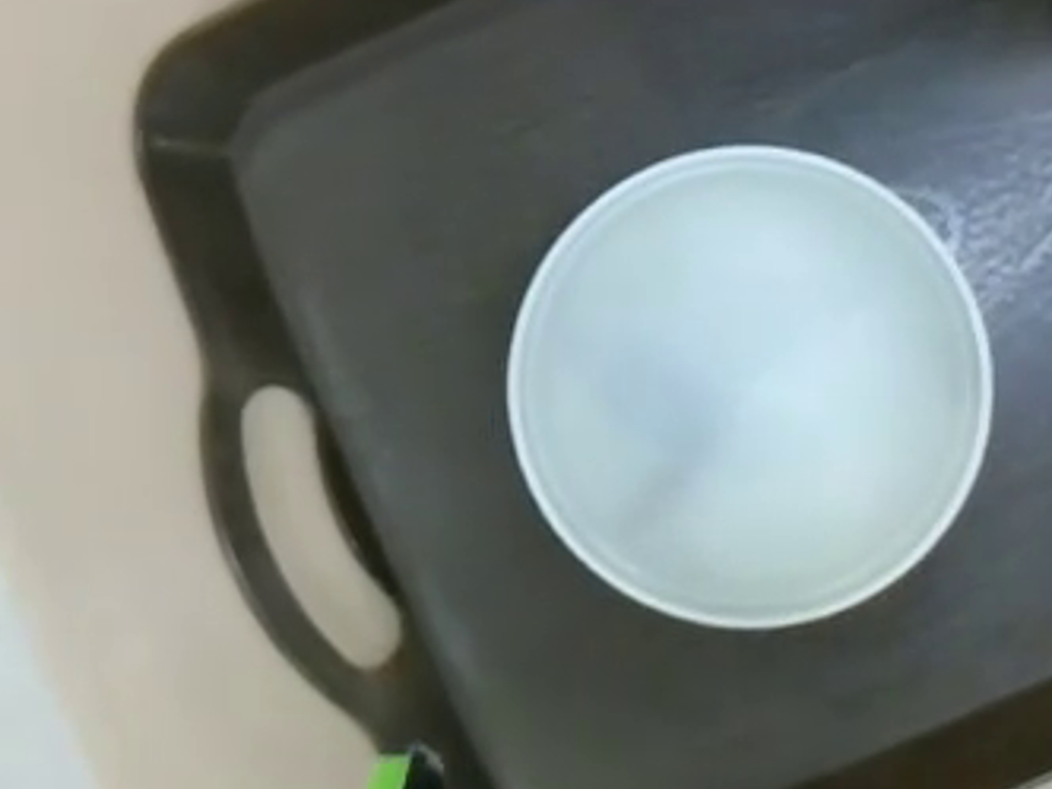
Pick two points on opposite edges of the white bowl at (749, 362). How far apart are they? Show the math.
Actual size: about 12.4 cm
Edges: (749, 147), (749, 625)
Size in the image = 625 - 147 = 478 px
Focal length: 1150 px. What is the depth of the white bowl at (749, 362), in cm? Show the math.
Depth = focal length * actual size / size in the image = 1150 * 12.4 / 478 = 29.8 cm
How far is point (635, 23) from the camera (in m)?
0.318
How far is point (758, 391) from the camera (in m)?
0.304
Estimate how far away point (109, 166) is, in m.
0.306
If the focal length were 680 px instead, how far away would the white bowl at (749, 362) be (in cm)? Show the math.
Depth = focal length * actual size / size in the image = 680 * 12.4 / 478 = 17.6 cm
